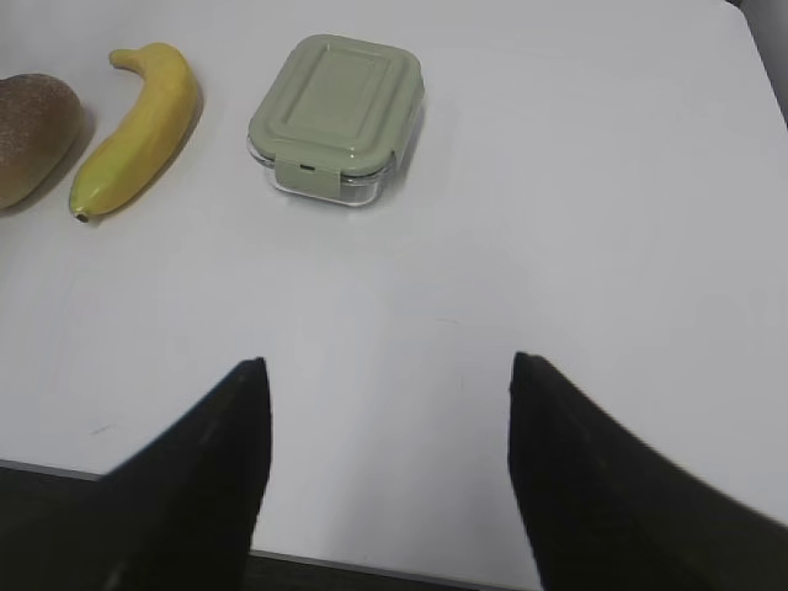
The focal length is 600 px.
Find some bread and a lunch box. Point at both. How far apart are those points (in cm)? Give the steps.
Bread: at (31, 129), depth ≈ 41.4 cm
Lunch box: at (334, 105), depth ≈ 43.2 cm
Difference in the image plane ≈ 20.5 cm
Depth difference = 43.2 − 41.4 = 1.8 cm
Straight-line distance = √(difference in the image plane² + depth difference²) = √(20.5² + 1.8²) = 20.6 cm
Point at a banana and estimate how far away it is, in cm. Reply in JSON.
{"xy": [137, 124], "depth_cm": 44.1}
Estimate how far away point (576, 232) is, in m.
0.446
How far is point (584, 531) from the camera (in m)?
0.083
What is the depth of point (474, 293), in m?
0.412
